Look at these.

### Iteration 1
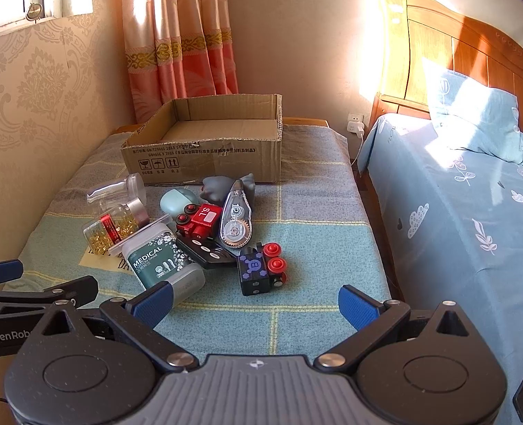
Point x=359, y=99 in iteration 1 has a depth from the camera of 117.1 cm.
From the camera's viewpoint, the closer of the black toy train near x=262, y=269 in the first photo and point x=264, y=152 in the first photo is the black toy train near x=262, y=269 in the first photo.

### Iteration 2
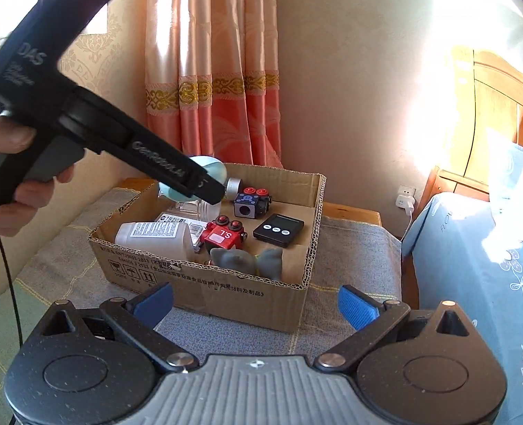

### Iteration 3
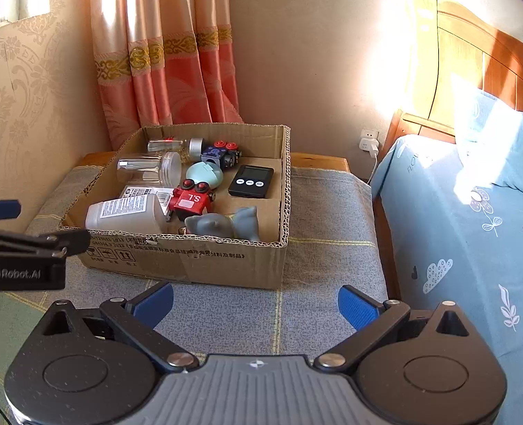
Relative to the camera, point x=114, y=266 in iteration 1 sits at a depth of 28.9 cm.
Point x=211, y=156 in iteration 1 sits 37.0 cm from the camera.
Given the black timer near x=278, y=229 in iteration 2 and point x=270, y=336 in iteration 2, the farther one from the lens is the black timer near x=278, y=229 in iteration 2.
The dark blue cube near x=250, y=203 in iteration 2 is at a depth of 39.0 cm.
